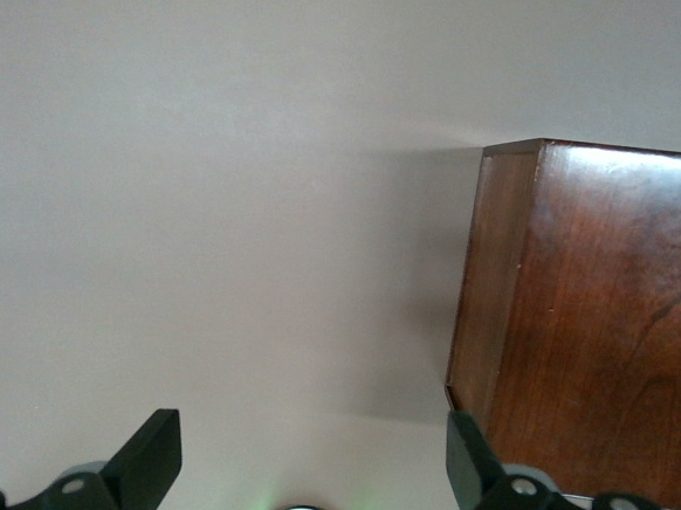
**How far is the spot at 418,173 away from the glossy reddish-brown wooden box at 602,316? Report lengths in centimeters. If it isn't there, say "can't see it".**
28.9 cm

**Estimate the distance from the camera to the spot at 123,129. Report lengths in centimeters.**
62.2 cm

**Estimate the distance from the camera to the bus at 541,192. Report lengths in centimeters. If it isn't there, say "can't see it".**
can't see it

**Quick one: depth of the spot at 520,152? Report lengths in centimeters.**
44.5 cm

